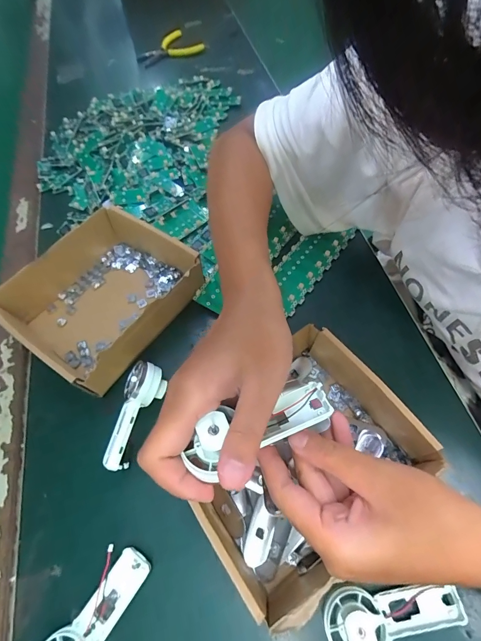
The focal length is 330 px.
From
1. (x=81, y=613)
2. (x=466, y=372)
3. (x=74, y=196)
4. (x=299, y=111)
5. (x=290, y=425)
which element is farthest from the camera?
(x=74, y=196)

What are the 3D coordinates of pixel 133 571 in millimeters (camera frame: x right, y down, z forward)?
(-80, 189, 250)

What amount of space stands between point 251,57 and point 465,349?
627 millimetres

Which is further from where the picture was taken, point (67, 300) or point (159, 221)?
point (159, 221)

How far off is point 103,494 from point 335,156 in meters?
0.352

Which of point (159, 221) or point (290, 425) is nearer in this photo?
point (290, 425)

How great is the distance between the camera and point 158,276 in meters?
0.386

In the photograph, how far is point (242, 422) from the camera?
0.554ft

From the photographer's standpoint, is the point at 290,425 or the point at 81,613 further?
the point at 81,613

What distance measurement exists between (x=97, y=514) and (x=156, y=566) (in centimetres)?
6.4

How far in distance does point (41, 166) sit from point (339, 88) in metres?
0.441

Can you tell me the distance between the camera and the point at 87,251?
39.1 cm

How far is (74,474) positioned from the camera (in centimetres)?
29.4

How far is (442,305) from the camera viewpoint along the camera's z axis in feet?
0.963

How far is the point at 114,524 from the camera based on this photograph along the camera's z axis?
270 millimetres

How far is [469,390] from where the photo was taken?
0.368 meters

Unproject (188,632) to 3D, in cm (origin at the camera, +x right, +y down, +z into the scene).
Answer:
(-3.7, 22.4, 23.8)

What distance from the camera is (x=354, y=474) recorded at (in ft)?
0.591

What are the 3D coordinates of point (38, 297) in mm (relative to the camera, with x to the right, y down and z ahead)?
(-219, -25, 363)

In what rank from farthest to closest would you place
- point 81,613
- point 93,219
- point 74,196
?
point 74,196 → point 93,219 → point 81,613

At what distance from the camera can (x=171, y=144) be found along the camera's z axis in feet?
1.569

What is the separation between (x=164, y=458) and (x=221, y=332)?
83 mm

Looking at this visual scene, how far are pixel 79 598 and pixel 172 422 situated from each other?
0.191m
